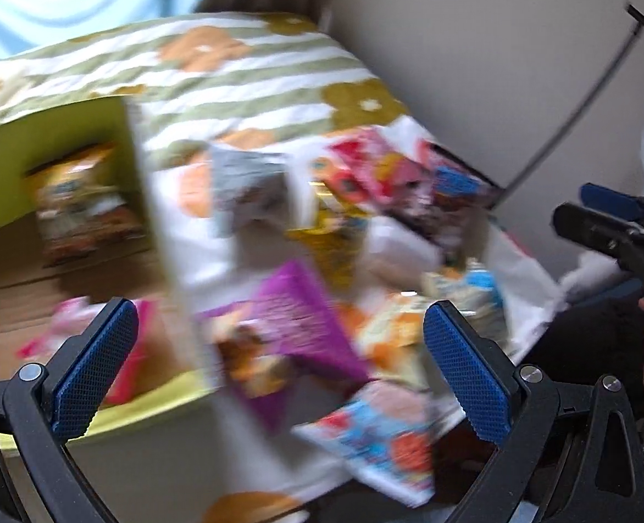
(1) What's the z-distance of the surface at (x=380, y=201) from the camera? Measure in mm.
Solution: ~424 millimetres
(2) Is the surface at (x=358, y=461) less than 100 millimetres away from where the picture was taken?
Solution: no
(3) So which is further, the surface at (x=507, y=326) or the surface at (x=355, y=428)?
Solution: the surface at (x=507, y=326)
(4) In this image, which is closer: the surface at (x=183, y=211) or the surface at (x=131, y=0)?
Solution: the surface at (x=183, y=211)
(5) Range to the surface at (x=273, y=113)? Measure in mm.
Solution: ~788 millimetres
